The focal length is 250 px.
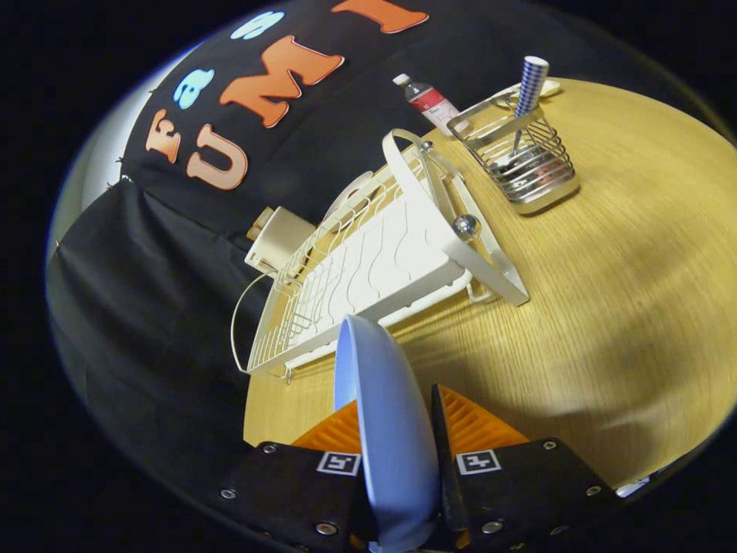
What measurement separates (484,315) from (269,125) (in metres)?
0.87

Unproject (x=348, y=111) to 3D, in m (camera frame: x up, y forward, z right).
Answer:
(0.555, 0.589, -0.085)

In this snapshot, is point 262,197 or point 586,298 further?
point 262,197

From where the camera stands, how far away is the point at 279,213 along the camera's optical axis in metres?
0.70

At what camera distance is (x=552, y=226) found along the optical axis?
17.9 cm

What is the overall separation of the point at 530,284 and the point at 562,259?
0.125ft

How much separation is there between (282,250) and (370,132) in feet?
1.54

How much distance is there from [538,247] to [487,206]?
104mm

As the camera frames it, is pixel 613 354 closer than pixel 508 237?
Yes

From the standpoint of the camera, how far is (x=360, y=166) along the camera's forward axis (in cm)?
75.0

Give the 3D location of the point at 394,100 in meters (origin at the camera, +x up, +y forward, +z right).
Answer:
(0.574, 0.540, 0.046)

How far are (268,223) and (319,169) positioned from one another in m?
0.30

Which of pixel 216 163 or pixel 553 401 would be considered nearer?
pixel 553 401

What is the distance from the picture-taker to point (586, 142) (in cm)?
17.5

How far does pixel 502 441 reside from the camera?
2.82 inches

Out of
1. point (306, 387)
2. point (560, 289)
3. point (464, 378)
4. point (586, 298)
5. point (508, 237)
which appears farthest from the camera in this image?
point (306, 387)

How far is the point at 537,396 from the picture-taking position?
0.407ft

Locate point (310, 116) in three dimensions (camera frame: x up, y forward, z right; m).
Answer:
(0.560, 0.608, -0.202)

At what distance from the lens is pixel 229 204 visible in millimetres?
923

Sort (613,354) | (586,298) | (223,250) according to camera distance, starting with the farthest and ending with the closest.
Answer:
(223,250) > (586,298) > (613,354)

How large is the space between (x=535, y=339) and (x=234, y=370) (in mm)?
1120

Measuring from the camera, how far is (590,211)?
0.15m

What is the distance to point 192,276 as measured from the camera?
937 millimetres
